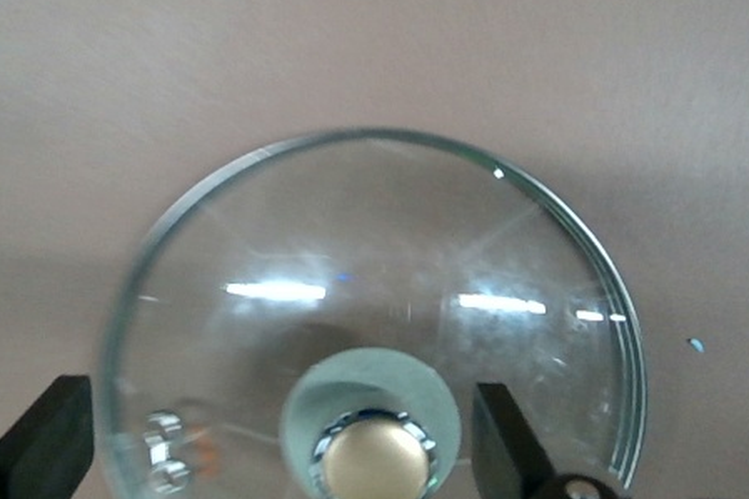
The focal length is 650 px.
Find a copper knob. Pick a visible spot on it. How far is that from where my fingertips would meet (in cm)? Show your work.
Where the fingertips would meet: at (283, 416), depth ≈ 16.4 cm
Copper knob: at (372, 464), depth ≈ 23.0 cm
Ahead = object depth - fingertip depth = 23.0 - 16.4 = 6.6 cm
Right of the fingertips ≈ 2.8 cm
Down from the fingertips ≈ 4.2 cm
Distance = √(ahead² + right² + down²) = √(6.6² + 2.8² + 4.2²) = 8.3 cm
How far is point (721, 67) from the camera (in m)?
0.28
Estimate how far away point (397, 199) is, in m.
0.28
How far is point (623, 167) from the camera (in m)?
0.28
